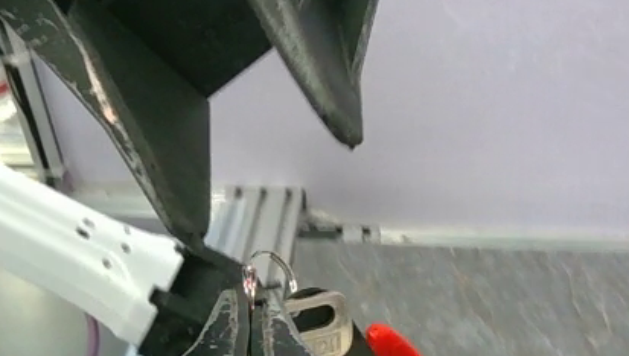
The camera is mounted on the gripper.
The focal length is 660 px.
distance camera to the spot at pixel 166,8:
0.214 metres.
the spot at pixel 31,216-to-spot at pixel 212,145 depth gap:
0.338 metres.
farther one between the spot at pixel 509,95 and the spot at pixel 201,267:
The spot at pixel 509,95.
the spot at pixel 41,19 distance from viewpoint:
0.188 metres.
